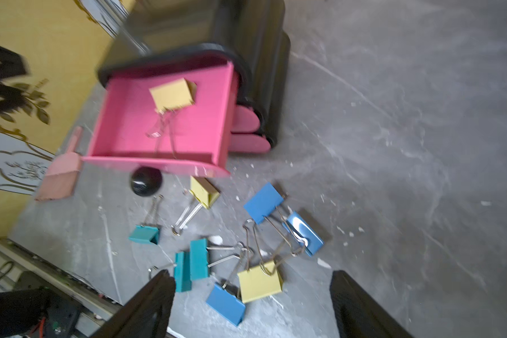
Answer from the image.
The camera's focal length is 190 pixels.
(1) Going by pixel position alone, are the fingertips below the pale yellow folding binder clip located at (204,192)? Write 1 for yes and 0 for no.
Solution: 1
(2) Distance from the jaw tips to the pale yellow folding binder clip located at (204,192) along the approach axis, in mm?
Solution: 200 mm
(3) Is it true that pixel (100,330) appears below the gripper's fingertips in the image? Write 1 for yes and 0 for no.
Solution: 1
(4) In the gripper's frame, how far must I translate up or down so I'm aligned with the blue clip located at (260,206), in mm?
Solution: down by 78 mm
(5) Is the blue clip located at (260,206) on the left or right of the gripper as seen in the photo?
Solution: right
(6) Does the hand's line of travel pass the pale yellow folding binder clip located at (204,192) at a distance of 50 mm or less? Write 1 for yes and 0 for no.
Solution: 0
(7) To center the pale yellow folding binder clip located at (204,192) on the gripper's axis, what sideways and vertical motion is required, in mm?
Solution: left by 74 mm and down by 79 mm
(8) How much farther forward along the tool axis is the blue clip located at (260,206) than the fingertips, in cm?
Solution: 16 cm
